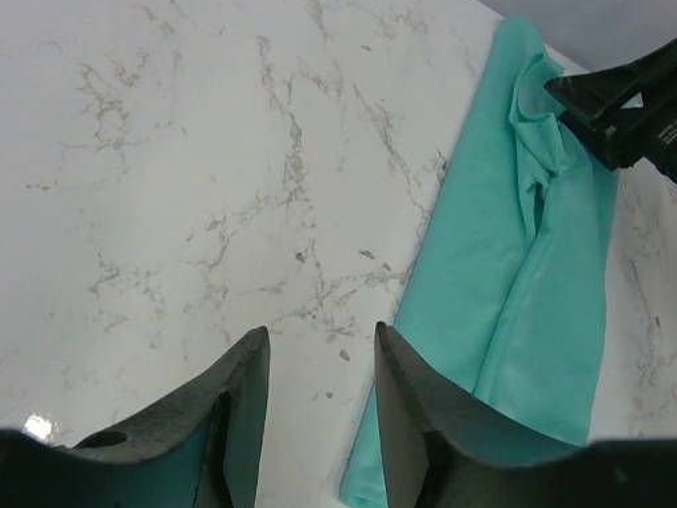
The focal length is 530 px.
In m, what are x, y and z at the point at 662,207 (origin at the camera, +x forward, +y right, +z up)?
(0.658, 0.404, 0.057)

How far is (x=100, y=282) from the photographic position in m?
0.351

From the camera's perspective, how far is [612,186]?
60.2 cm

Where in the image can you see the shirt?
[458, 293]

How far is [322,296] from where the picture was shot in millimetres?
417

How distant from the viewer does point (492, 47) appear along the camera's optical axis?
2.056 feet

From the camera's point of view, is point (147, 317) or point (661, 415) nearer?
point (147, 317)

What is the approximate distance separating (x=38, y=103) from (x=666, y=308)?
2.137 feet

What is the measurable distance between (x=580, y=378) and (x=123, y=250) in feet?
1.377

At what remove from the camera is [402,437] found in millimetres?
91

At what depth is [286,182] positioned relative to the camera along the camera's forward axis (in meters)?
0.442

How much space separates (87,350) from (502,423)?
1.038ft

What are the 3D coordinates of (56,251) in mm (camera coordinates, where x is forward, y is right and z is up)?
(346, -190, 1)

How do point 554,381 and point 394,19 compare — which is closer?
point 554,381

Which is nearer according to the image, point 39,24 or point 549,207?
point 39,24

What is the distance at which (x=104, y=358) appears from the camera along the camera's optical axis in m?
0.334

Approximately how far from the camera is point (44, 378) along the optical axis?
1.036ft

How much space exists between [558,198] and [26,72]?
0.485 meters
